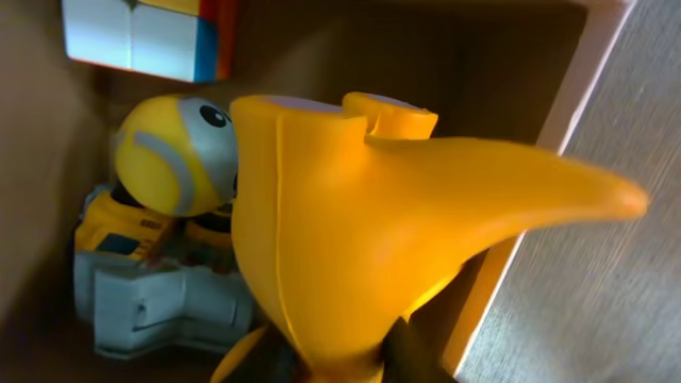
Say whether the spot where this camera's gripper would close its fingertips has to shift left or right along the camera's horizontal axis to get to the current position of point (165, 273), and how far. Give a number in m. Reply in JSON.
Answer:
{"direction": "left", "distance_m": 0.075}

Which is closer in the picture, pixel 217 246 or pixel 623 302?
pixel 217 246

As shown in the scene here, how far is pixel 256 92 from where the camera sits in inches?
7.28

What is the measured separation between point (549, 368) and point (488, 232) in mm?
267

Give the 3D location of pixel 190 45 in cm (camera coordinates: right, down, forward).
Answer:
(-5.7, -5.6, 12.9)

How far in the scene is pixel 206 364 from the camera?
163 mm

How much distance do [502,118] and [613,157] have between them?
12.8 centimetres

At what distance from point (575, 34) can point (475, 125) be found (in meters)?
0.063

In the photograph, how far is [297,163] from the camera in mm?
64

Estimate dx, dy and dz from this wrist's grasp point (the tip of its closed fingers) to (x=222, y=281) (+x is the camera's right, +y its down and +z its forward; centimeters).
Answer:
(-5.2, 0.6, 5.9)

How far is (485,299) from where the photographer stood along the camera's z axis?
122 millimetres

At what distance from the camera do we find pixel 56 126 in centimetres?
15.3

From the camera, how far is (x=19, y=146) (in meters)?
0.135

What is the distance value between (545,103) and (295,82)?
123 millimetres

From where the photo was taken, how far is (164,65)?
133 millimetres

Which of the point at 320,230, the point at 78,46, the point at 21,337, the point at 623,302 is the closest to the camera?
the point at 320,230

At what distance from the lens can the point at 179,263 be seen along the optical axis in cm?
15.1

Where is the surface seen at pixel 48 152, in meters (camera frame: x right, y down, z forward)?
(-0.130, -0.018, 0.151)

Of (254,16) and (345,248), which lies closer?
(345,248)

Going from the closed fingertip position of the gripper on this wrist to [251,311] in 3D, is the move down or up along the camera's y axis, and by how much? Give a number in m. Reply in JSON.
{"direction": "down", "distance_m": 0.022}

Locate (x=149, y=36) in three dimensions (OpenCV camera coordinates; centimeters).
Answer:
(-7.2, -5.9, 12.9)

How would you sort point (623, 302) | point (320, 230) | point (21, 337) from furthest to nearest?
point (623, 302) > point (21, 337) > point (320, 230)

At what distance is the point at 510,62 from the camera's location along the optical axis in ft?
0.426

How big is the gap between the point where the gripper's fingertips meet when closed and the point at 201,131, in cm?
9.6

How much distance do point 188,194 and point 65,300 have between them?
0.315 feet

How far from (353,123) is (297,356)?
0.050 metres

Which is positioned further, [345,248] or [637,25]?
[637,25]
